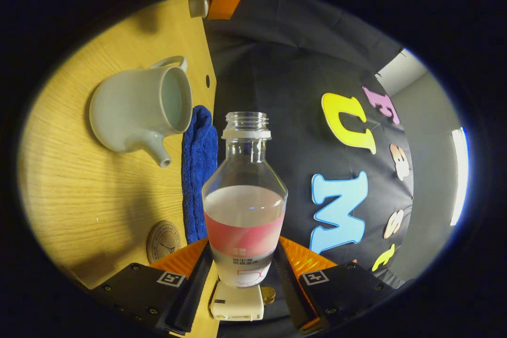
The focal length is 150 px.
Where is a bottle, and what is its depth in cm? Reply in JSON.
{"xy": [243, 191], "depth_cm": 7.9}
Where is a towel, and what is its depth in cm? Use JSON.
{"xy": [200, 137], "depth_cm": 25.9}
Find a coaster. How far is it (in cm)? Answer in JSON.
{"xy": [164, 236], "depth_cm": 14.4}
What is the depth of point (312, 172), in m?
0.474
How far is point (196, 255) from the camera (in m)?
0.094
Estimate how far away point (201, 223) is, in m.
0.243
